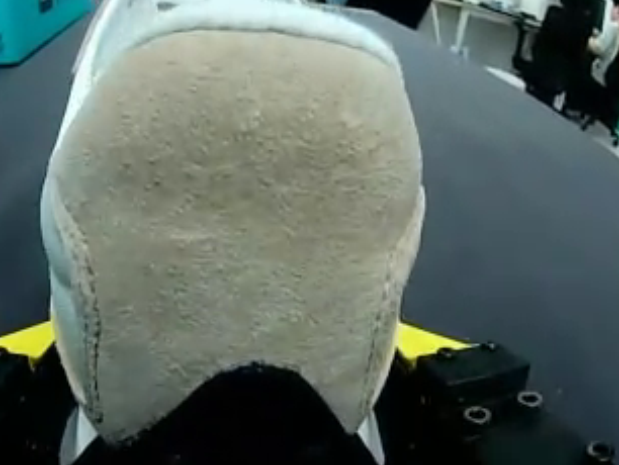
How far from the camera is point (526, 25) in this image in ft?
9.589

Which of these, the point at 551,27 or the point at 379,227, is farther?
the point at 551,27

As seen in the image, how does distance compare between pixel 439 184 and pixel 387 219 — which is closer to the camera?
pixel 387 219

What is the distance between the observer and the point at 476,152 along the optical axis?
329 millimetres

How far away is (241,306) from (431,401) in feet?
0.144

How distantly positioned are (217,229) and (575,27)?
3.396 meters

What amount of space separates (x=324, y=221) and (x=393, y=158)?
1.5 centimetres

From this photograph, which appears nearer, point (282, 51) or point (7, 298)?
point (282, 51)

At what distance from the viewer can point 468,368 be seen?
0.081 metres

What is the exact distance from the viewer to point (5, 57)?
32.9cm

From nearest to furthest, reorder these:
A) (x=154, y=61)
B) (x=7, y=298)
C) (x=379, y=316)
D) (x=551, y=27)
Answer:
(x=154, y=61), (x=379, y=316), (x=7, y=298), (x=551, y=27)

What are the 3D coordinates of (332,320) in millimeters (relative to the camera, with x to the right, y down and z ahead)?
(4, 15, 72)

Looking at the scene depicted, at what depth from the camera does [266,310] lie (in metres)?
0.068

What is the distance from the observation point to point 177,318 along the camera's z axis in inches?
2.57

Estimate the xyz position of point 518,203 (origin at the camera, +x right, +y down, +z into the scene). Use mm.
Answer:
(147, -14, 273)

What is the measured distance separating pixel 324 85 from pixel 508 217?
232 millimetres

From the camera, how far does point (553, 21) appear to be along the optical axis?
246.0cm

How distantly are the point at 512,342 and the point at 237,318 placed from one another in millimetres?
150

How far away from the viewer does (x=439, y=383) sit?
0.078m

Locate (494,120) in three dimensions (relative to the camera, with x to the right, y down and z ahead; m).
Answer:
(0.198, -0.107, 0.409)

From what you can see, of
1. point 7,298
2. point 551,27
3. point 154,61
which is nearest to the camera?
point 154,61

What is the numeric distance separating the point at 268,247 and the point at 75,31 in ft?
1.947

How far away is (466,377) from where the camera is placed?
0.256ft
